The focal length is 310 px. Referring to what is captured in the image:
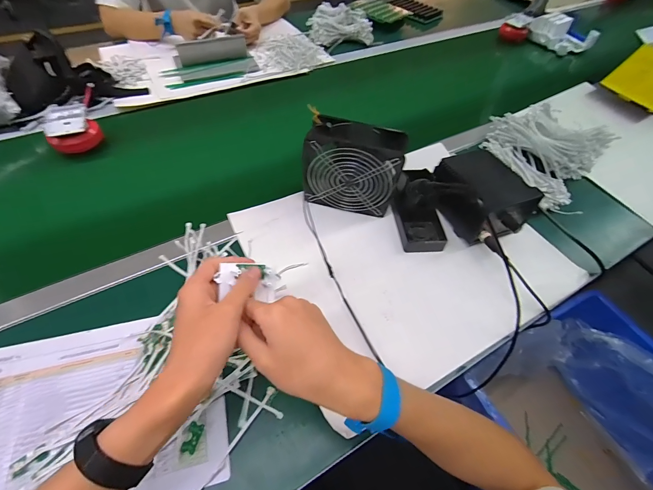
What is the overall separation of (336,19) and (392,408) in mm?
1062

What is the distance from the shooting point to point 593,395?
2.333 ft

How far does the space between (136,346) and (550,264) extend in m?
0.663

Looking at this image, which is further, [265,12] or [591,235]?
[265,12]

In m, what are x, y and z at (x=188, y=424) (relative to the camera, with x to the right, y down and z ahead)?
(-0.156, 0.203, 0.353)

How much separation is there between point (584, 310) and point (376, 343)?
1.615ft

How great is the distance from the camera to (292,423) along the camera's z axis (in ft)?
1.212

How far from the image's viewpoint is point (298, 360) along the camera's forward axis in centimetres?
27.2

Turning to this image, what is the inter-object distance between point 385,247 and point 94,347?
0.445 meters

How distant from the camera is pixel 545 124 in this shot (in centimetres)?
66.9

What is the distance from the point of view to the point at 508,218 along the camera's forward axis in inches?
19.83

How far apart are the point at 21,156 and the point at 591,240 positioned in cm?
131.8

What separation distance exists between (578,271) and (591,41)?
832 millimetres

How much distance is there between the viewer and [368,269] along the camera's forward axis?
0.547 meters

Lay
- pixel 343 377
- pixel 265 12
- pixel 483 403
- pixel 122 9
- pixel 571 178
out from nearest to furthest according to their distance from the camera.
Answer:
pixel 343 377 < pixel 483 403 < pixel 571 178 < pixel 122 9 < pixel 265 12

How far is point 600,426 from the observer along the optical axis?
28.48 inches

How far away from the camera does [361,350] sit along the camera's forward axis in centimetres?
42.6

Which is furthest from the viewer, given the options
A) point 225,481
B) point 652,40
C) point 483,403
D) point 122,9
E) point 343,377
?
point 122,9

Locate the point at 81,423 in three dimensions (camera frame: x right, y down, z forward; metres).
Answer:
(-0.279, 0.202, 0.354)

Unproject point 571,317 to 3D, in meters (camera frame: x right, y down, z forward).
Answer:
(0.539, 0.158, 0.686)

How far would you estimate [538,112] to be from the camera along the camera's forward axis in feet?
2.235

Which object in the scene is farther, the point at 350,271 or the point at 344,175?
the point at 350,271
